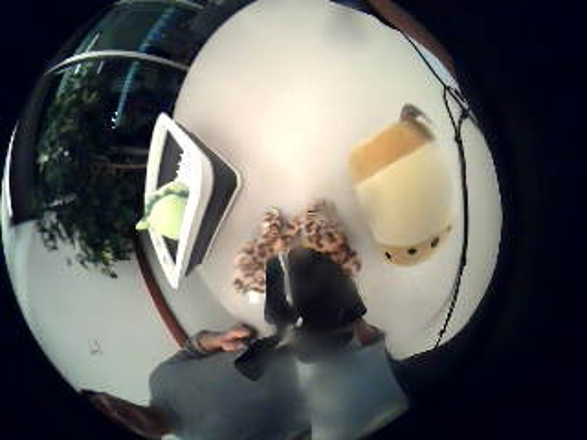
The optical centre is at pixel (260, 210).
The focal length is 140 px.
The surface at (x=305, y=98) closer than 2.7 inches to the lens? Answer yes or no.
no
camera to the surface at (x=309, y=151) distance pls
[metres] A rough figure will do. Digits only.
0.17
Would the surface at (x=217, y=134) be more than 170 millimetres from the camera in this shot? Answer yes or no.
yes
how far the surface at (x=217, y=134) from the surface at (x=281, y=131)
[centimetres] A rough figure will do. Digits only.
16
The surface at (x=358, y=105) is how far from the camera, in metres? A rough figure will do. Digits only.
0.12
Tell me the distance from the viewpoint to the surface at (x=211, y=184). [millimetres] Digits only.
180
